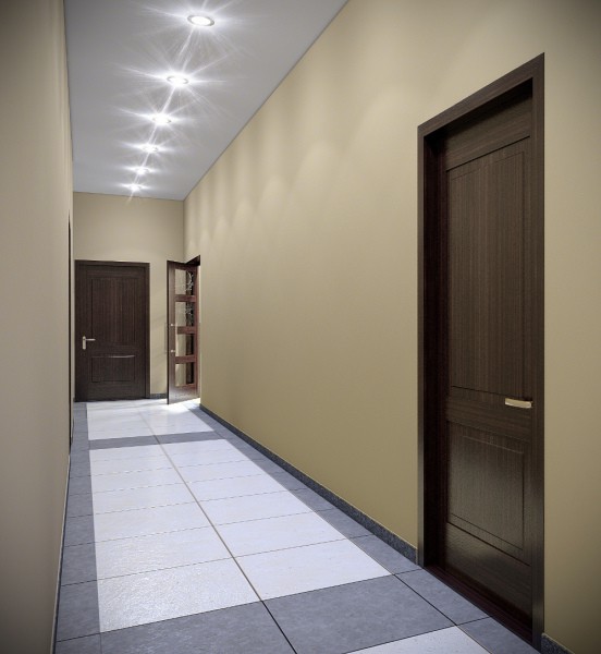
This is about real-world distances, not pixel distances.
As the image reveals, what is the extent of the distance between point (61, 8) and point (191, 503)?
10.5 ft

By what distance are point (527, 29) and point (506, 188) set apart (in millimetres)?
596

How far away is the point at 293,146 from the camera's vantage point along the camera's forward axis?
4.61 meters

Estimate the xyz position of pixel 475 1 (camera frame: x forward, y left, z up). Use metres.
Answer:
(2.54, -0.76, 1.41)

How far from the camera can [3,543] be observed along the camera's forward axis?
1.02 m

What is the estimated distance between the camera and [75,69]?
478cm

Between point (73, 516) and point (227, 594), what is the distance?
5.00 ft

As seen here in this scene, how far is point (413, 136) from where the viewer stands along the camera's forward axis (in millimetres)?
3008

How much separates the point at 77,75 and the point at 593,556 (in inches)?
197

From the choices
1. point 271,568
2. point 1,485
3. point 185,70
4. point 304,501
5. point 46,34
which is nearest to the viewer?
point 1,485

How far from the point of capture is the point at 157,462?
5.11 metres

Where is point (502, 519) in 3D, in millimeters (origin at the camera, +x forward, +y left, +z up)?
(2494, -862, -821)

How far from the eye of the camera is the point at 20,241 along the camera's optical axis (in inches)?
51.8

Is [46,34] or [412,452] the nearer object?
[46,34]

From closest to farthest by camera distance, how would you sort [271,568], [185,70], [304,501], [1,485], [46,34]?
[1,485] → [46,34] → [271,568] → [304,501] → [185,70]

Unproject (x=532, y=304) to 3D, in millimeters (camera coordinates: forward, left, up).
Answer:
(2219, -883, 85)

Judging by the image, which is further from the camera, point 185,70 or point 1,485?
point 185,70

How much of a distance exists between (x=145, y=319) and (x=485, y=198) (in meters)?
7.68

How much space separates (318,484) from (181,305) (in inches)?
227

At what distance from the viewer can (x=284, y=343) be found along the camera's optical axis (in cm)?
486

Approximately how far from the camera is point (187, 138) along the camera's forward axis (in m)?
6.52

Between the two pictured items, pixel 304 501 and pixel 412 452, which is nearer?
pixel 412 452

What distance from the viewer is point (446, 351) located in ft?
9.54
